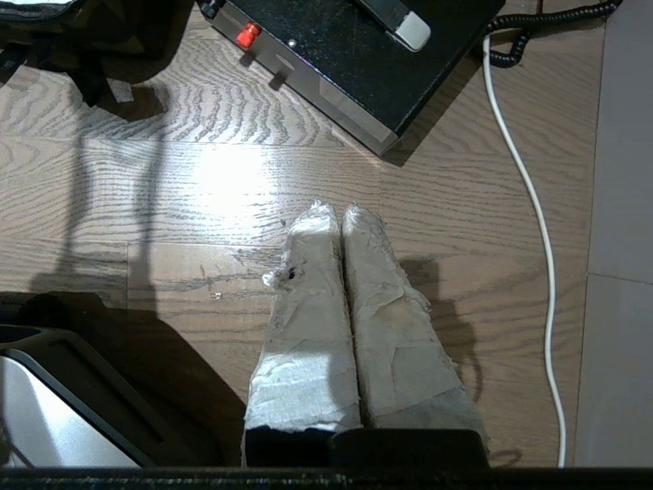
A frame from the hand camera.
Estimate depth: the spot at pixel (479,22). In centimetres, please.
42.5 centimetres

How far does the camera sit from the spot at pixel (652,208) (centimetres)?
48.8 centimetres

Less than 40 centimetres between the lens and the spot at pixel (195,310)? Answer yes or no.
No

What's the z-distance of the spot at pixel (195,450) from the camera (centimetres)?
49.7 centimetres

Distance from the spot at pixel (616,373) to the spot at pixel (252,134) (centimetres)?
52.8 centimetres

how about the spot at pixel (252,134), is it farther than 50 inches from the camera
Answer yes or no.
No

